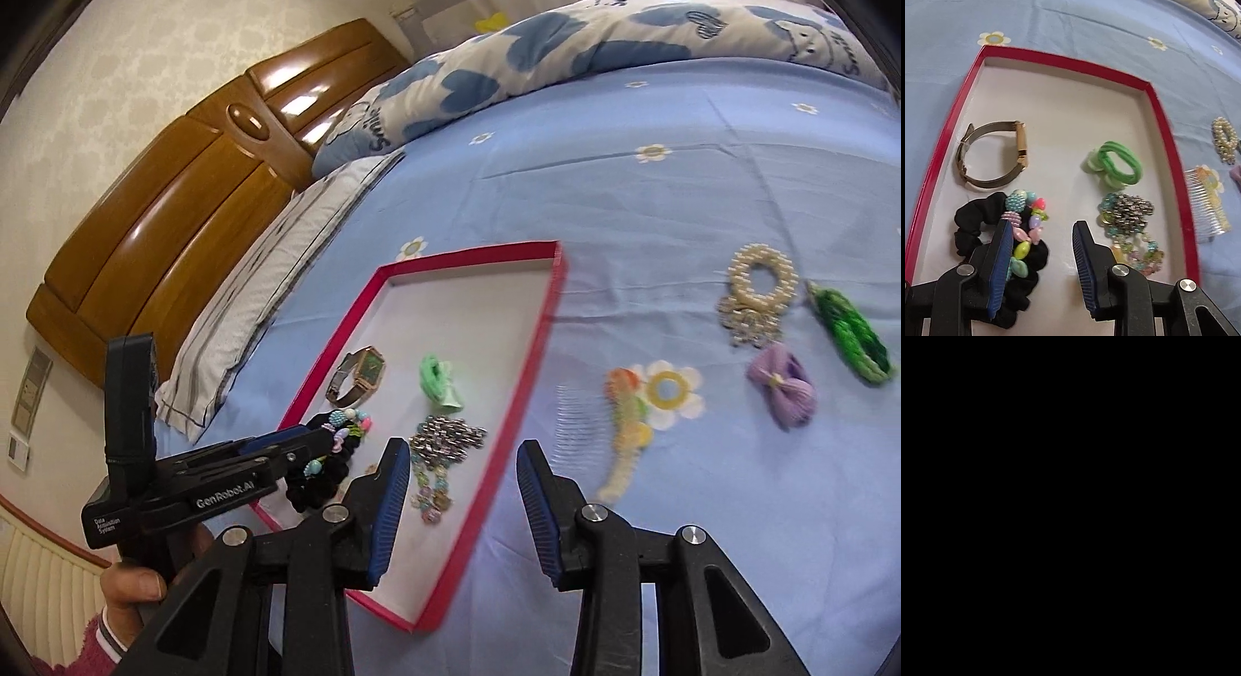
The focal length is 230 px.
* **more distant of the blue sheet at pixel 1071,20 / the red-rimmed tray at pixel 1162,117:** The blue sheet.
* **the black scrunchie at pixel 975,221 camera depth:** 13.5 centimeters.
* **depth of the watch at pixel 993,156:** 18.5 centimeters.
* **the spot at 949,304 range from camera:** 5.4 centimeters.
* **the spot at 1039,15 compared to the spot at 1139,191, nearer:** The spot at 1139,191.
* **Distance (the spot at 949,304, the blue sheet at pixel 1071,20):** 42.2 centimeters.
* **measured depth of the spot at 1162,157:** 23.4 centimeters.
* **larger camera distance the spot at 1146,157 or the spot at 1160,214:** The spot at 1146,157.
